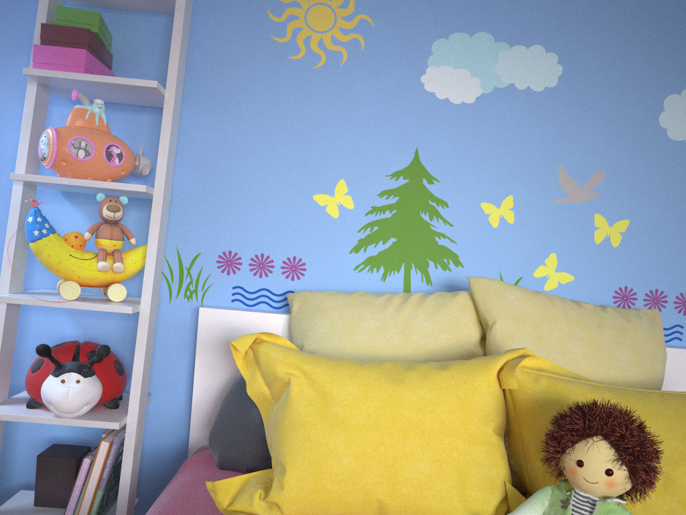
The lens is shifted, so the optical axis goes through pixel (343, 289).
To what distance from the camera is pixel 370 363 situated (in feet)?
4.13

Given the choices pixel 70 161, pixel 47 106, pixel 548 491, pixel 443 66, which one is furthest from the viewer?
pixel 443 66

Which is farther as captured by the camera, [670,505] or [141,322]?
[141,322]

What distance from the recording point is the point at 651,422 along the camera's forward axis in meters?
1.17

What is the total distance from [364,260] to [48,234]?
86cm

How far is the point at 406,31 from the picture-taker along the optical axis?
1760 mm

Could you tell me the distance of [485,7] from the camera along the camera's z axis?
1.76 metres

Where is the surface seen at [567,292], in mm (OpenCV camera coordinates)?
(691, 6, 1823)

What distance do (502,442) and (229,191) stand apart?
1.06 m

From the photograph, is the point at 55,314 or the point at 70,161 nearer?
the point at 70,161

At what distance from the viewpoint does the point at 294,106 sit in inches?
69.4

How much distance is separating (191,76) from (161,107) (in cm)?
13

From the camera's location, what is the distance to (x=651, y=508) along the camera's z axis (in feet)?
3.61

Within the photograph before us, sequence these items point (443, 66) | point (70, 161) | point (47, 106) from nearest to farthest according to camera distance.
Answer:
point (70, 161), point (47, 106), point (443, 66)

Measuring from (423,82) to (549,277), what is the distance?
701 millimetres

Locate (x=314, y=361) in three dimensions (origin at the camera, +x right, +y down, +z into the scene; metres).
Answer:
(-0.06, 0.15, 1.25)

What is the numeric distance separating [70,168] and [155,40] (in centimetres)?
50

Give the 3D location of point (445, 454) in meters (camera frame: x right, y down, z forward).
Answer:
(0.20, 0.31, 1.13)

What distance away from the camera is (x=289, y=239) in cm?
178

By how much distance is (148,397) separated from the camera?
171 centimetres

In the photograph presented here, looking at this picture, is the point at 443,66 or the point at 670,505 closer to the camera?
the point at 670,505

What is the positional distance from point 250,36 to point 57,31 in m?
0.52

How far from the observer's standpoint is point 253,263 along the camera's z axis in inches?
70.3
